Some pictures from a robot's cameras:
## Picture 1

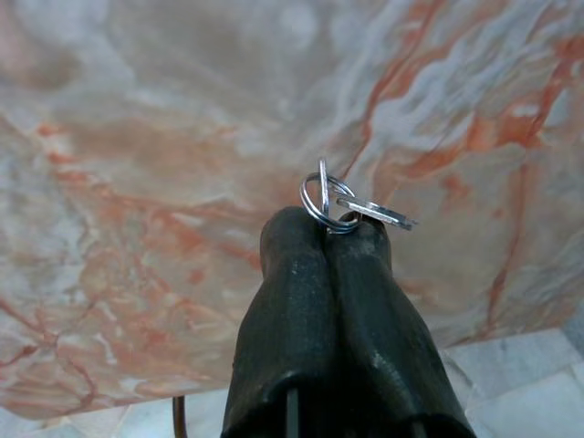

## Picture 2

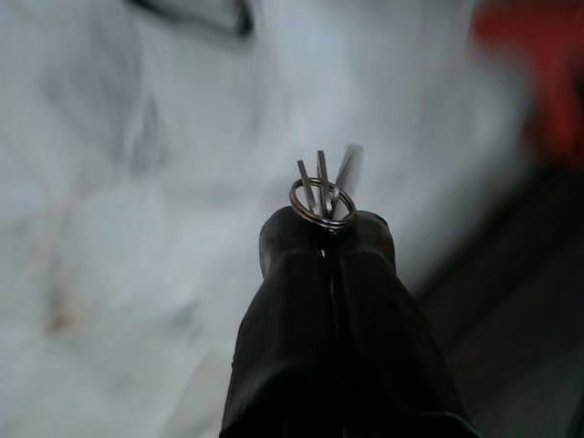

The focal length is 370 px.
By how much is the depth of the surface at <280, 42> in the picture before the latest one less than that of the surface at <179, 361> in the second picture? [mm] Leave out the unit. 591
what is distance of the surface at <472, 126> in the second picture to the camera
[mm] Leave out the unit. 821
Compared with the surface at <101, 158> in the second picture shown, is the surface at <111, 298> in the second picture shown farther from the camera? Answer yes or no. Yes
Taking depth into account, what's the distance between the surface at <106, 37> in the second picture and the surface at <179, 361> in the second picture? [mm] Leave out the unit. 680
